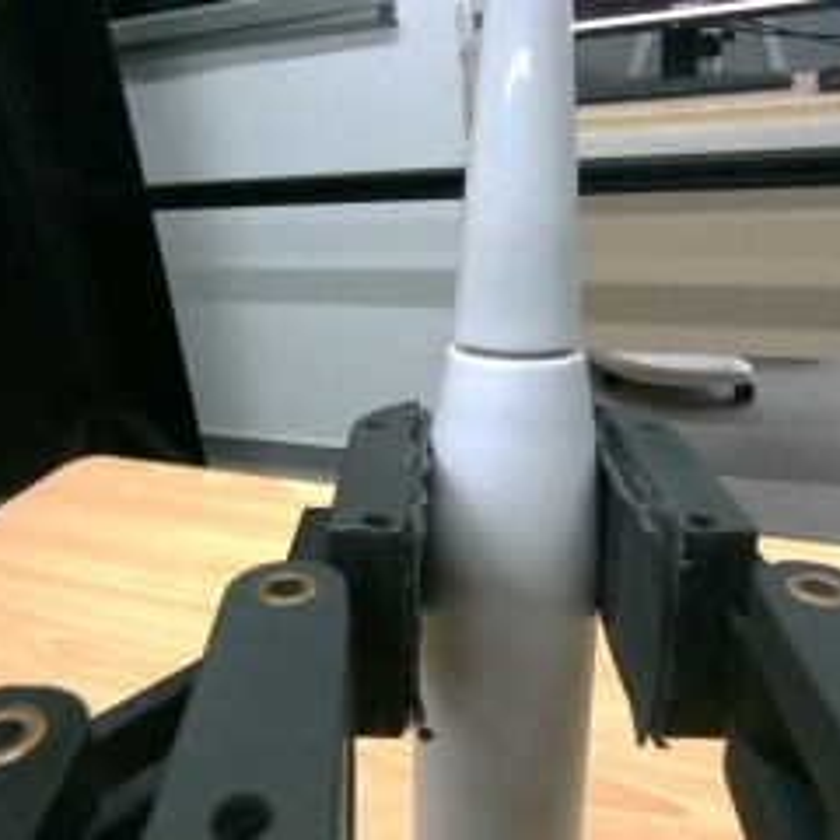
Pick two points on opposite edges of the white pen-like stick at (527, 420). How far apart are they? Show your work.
Real size ≈ 1.9 cm
Edge pixels: (434, 417), (591, 423)
Size in the image = √((591 − 434)² + (423 − 417)²) = 157 px
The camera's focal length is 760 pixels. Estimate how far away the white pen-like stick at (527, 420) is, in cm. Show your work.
Depth = focal length × real size ÷ size in the image = 760 × 1.9 ÷ 157 = 9.2 cm
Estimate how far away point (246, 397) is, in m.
1.72
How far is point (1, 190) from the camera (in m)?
1.30
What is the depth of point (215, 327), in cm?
166.5
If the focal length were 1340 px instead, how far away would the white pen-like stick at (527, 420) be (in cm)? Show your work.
Depth = focal length × real size ÷ size in the image = 1340 × 1.9 ÷ 157 = 16.2 cm
